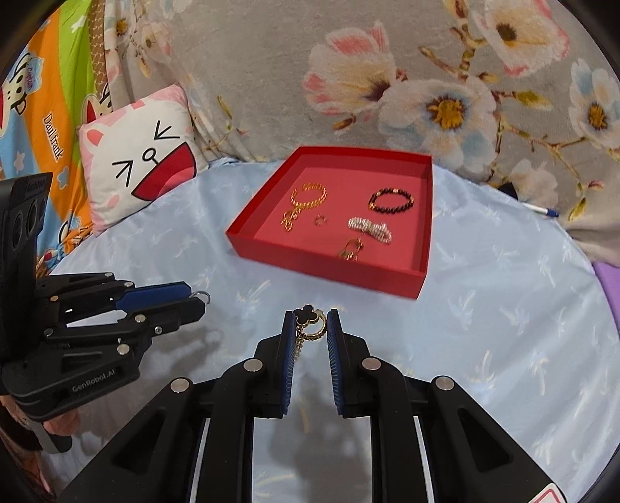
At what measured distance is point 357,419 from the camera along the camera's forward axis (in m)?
0.17

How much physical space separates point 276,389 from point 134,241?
18.85 inches

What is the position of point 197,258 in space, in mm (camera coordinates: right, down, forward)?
(-172, -2, 333)

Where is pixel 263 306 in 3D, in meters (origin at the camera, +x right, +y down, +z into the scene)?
(-0.054, 0.052, 0.263)

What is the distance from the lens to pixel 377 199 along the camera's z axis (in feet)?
1.16

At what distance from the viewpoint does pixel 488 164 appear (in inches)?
12.97

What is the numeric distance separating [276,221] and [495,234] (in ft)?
1.09

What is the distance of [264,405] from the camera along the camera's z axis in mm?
65

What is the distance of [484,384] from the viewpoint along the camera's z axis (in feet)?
0.53

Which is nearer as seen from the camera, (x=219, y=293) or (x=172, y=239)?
(x=219, y=293)

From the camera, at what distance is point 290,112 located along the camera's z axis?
1.417ft

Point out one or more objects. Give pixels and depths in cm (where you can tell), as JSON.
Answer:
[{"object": "light blue cloth", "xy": [503, 309], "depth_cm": 21.4}, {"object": "white cartoon cushion", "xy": [143, 163], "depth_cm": 44.3}, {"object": "gold chain necklace", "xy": [307, 323]}, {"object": "pen", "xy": [543, 210]}]

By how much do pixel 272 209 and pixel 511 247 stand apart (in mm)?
374

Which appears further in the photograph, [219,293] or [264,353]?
[219,293]

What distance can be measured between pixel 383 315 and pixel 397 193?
20.9 centimetres

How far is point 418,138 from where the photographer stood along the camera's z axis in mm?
366

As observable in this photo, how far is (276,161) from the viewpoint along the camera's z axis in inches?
20.71

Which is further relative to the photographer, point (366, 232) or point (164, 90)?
point (164, 90)
